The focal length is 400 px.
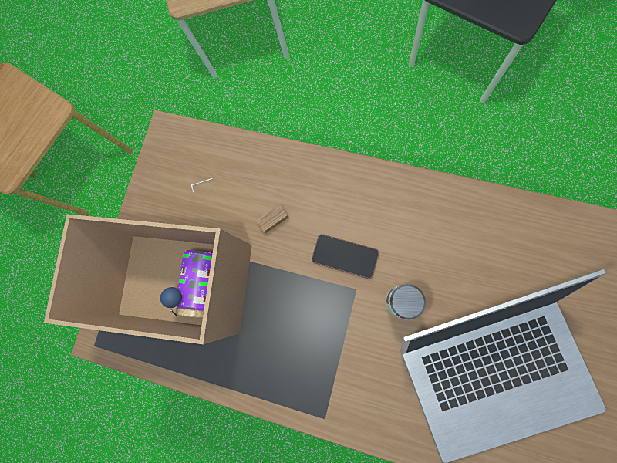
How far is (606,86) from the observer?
5.885ft

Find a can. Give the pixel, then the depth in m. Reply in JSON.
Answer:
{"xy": [406, 302], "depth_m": 0.738}

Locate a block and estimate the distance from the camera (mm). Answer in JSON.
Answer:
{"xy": [272, 218], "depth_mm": 898}

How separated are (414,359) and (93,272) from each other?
2.266ft

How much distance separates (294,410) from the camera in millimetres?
845

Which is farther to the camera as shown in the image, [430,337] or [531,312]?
[531,312]

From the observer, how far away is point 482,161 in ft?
5.909

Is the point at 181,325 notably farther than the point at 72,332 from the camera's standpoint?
No

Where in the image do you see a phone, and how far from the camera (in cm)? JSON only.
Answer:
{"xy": [345, 256], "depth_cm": 87.9}

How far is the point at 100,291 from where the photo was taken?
2.783 feet

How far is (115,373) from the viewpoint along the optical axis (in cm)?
183.2

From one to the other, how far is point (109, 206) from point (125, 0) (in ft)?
3.810

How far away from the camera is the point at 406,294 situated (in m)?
0.741

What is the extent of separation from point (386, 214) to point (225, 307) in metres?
0.403

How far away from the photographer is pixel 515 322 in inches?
32.01

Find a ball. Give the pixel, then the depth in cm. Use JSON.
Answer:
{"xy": [170, 297], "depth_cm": 79.5}

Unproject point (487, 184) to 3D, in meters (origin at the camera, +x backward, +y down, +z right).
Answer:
(-0.878, -0.105, 0.397)

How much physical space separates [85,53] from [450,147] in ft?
6.478

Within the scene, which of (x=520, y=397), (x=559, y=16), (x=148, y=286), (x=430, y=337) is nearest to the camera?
(x=430, y=337)

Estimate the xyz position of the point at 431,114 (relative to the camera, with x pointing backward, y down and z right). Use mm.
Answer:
(-1866, -551, 580)

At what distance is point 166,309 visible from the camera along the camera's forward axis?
91.1cm
